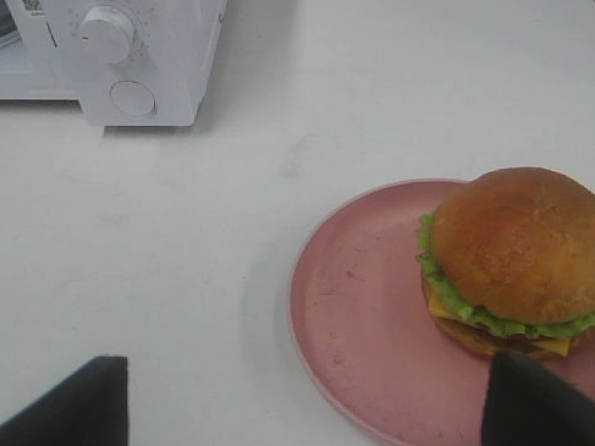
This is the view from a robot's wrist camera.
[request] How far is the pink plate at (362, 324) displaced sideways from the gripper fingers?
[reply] right by 4.2 centimeters
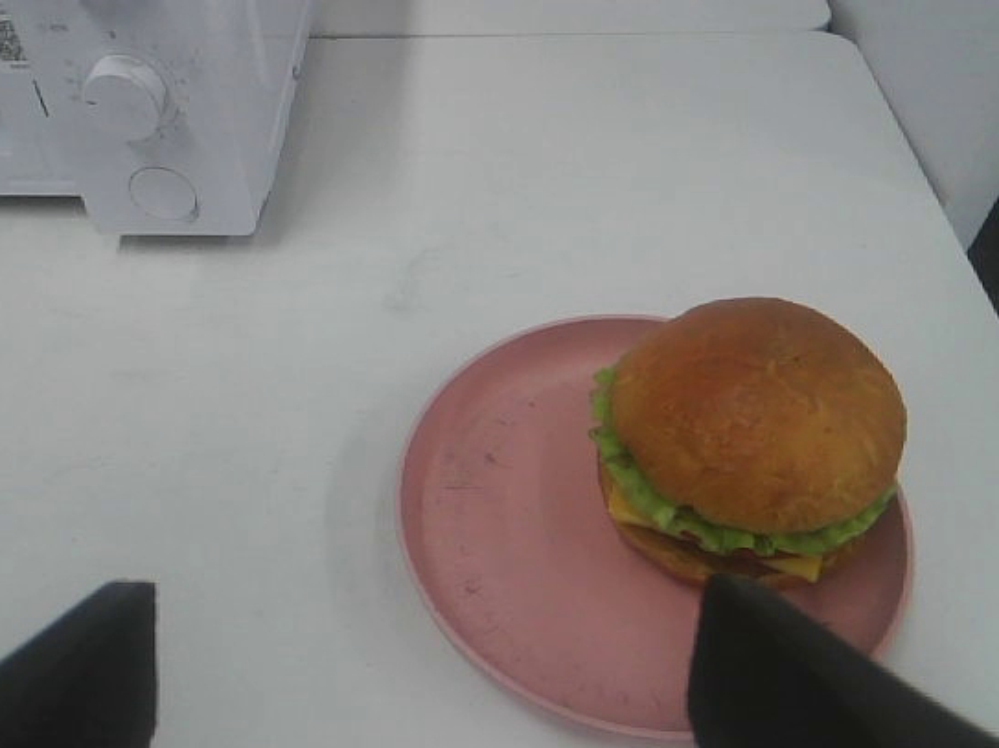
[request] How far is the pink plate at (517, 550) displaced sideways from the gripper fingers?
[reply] right by 4.5 centimeters
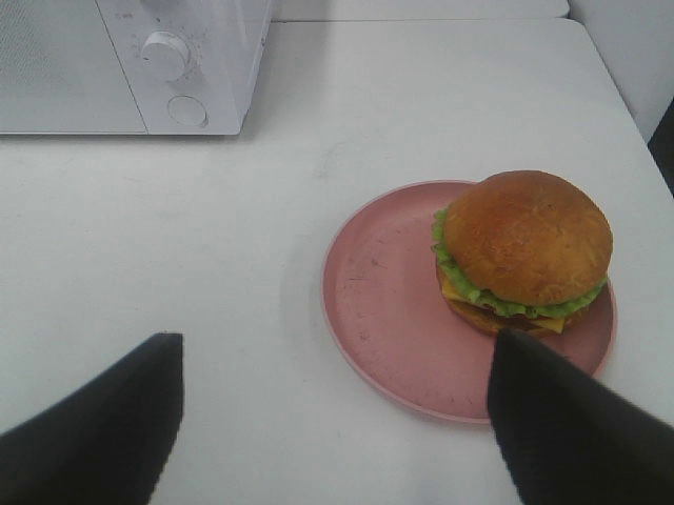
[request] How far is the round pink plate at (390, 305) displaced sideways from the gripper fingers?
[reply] right by 4.6 centimeters
